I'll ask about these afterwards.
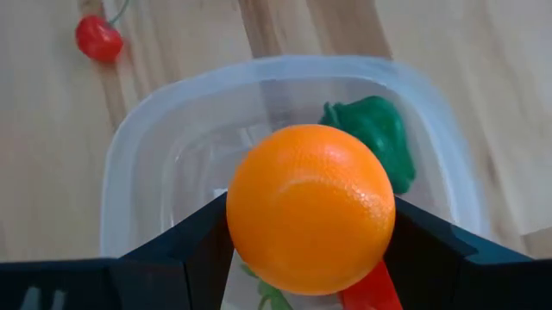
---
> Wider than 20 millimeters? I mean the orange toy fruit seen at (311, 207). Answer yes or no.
Yes
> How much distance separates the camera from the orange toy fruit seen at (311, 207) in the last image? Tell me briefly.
72 millimeters from the camera.
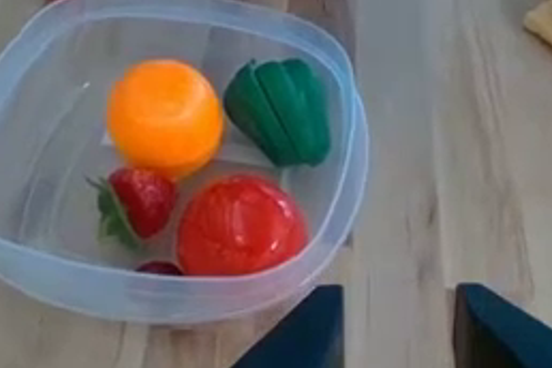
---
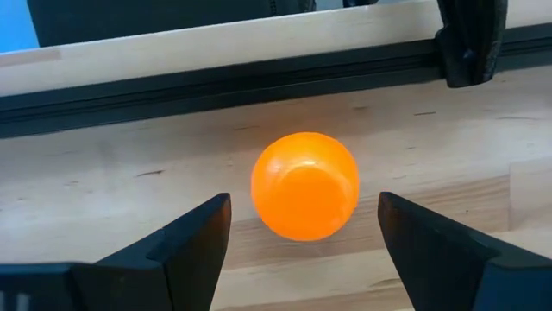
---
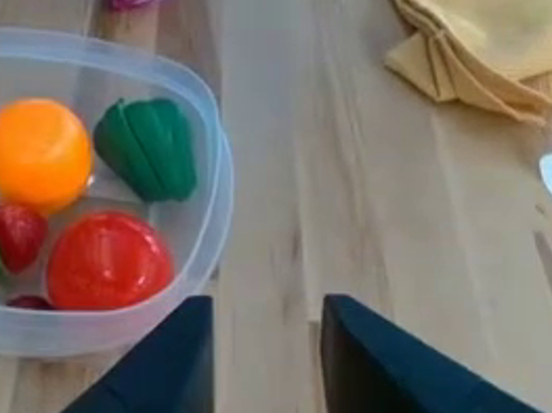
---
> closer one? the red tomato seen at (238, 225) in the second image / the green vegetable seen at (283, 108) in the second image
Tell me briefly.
The red tomato, it seems.
